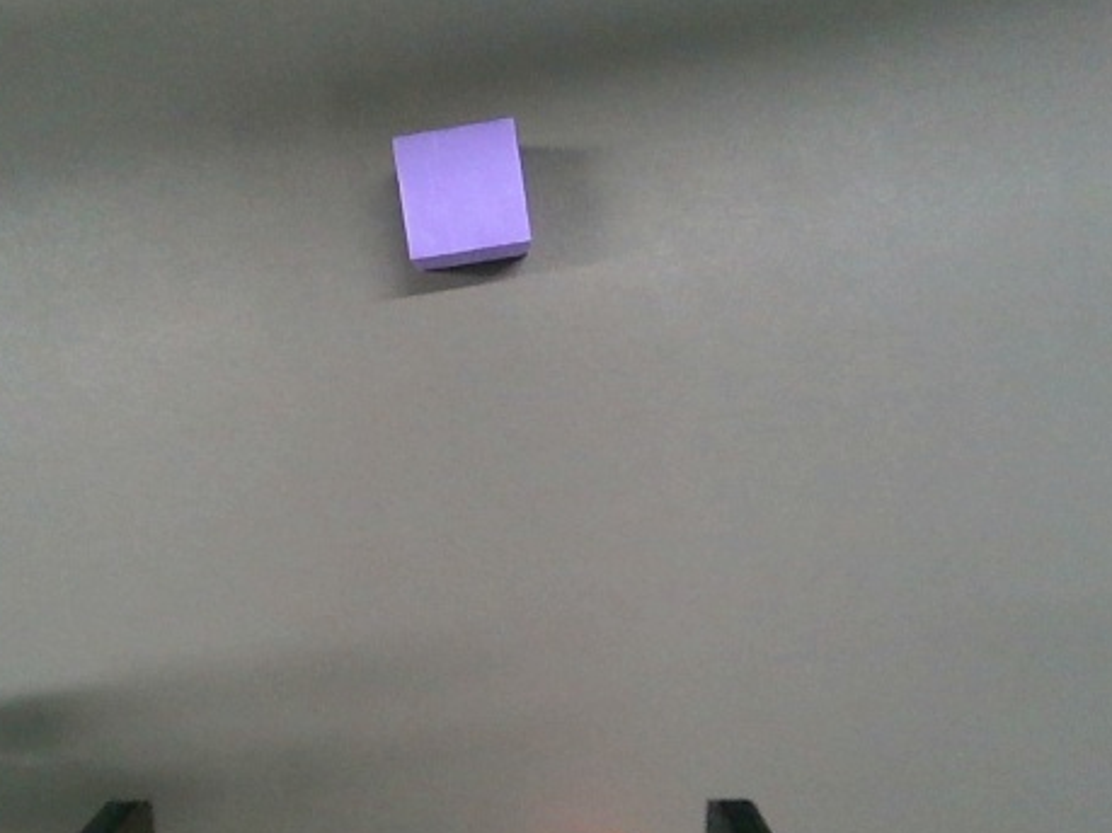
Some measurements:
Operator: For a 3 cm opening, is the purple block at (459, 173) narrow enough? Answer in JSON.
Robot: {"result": false}
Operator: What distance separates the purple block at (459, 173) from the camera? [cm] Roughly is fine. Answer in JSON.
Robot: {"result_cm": 46}
